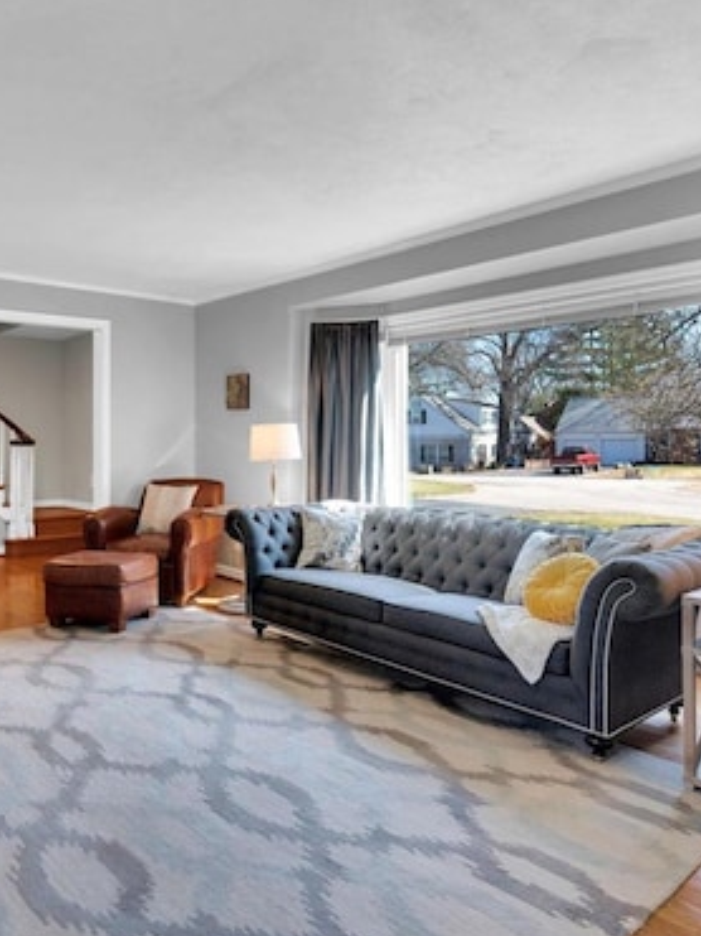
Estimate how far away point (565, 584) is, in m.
3.201
